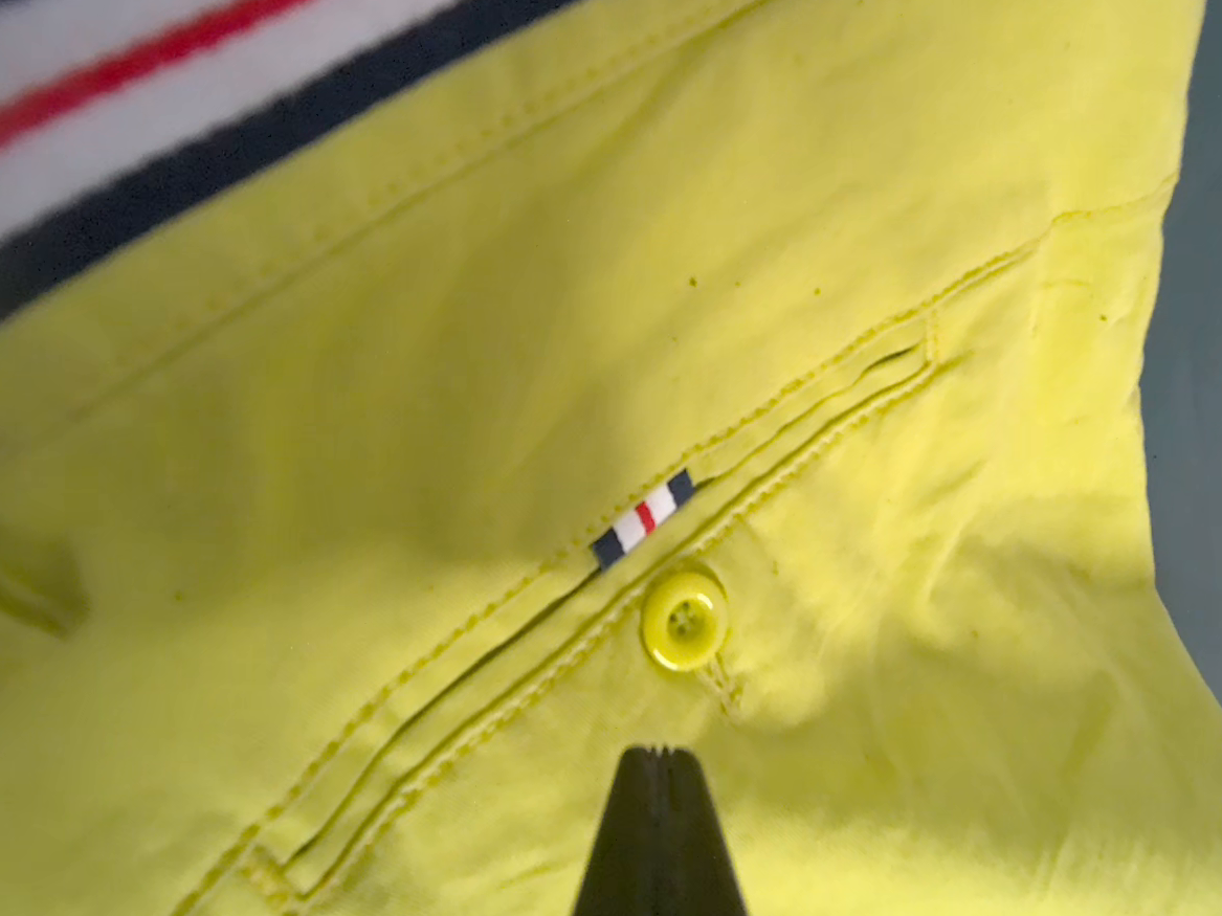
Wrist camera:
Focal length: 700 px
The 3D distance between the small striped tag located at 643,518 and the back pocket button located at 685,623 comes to 2 centimetres.
